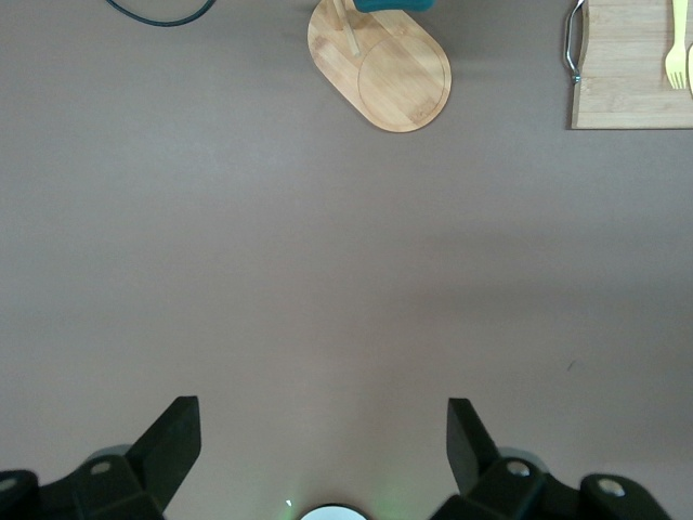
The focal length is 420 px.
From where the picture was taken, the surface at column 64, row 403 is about 69.0 cm away.
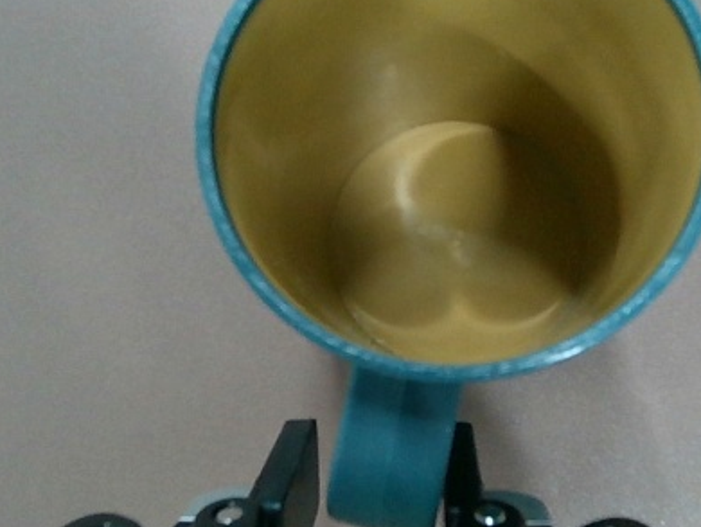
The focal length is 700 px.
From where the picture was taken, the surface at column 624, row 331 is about 18.7 cm away.
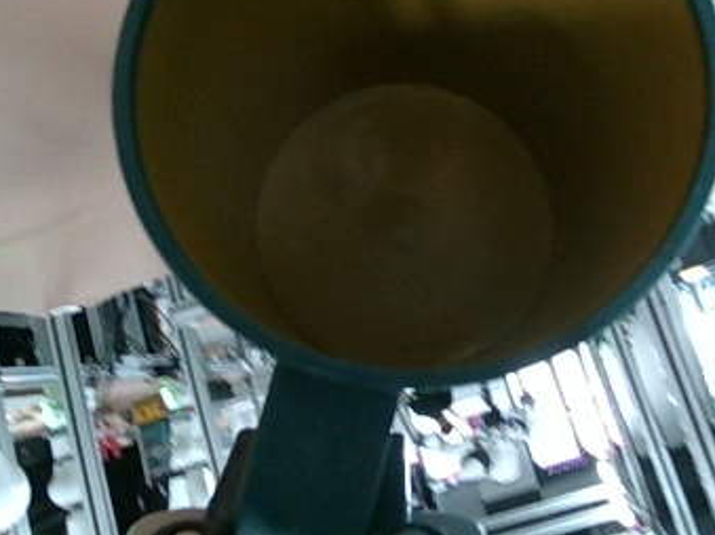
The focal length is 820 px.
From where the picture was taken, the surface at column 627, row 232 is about 13.6 cm away.
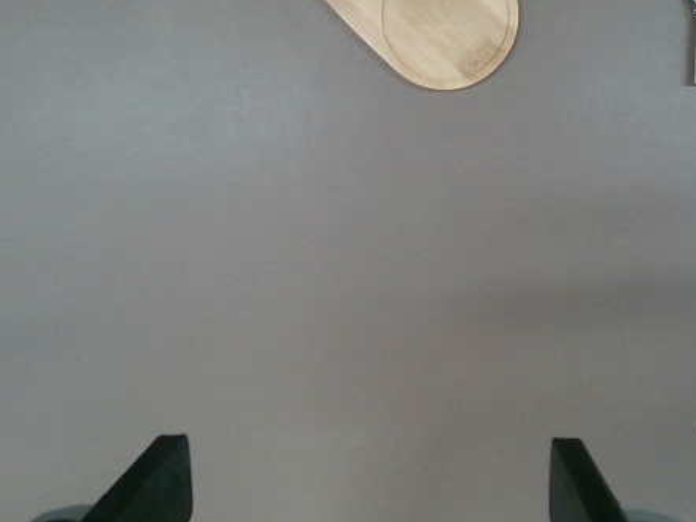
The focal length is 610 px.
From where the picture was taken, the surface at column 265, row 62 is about 59.2 cm away.
